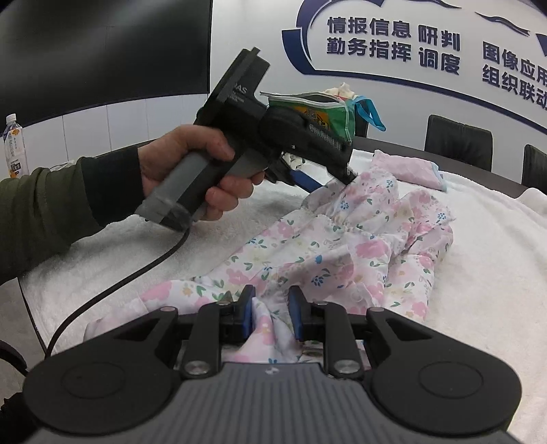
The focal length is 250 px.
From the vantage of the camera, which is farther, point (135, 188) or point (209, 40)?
point (209, 40)

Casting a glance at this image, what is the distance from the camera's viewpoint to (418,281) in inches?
6.73

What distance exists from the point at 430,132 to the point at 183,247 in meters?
1.718

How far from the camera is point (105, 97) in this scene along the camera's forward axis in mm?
1576

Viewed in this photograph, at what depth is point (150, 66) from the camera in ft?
5.923

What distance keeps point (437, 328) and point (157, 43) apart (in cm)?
274.7

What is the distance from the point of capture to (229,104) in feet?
0.605

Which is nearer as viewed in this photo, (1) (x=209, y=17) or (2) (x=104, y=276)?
(2) (x=104, y=276)

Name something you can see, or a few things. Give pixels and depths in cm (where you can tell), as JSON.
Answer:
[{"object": "bottle", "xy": [14, 143]}, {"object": "white towel-covered table", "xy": [485, 273], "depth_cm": 20.1}, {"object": "pink floral garment", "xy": [345, 249]}]

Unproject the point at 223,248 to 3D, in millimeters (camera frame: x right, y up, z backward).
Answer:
(-48, -15, -241)

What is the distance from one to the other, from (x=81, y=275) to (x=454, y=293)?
341mm

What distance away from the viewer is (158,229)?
0.267 metres

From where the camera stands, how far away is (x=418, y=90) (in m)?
1.968

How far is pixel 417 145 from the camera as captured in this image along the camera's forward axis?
7.297ft

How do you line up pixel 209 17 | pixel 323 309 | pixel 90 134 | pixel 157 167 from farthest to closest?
1. pixel 209 17
2. pixel 90 134
3. pixel 157 167
4. pixel 323 309

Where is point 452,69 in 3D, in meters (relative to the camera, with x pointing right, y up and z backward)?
(1.762, 1.616, -1.661)

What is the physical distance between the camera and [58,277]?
0.178 meters

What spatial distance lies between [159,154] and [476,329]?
30.5cm
